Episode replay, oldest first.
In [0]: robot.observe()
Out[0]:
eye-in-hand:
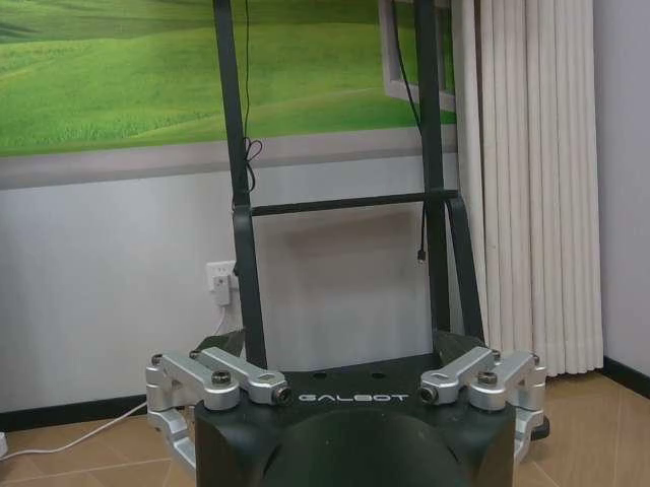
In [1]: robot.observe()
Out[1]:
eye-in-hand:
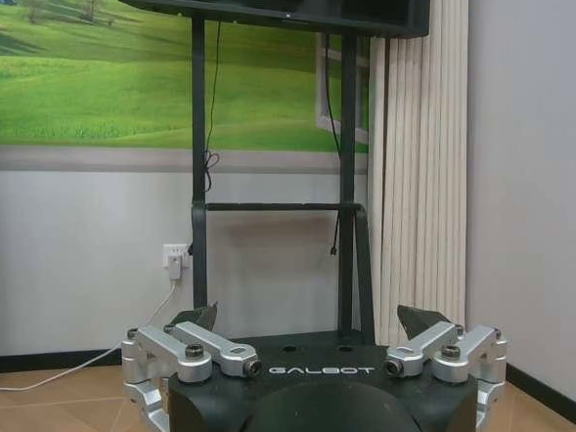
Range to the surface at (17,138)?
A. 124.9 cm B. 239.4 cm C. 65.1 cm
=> A
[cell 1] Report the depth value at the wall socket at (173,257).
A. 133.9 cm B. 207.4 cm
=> A
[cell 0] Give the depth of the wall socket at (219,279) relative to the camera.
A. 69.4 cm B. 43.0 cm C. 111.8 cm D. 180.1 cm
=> C
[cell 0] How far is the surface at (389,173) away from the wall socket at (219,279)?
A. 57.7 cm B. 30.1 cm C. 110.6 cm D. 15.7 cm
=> A
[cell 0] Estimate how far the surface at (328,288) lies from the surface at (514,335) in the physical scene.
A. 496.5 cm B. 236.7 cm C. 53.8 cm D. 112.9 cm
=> C
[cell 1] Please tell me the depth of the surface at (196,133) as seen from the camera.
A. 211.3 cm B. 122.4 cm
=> B
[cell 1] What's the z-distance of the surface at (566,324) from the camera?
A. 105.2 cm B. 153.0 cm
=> A
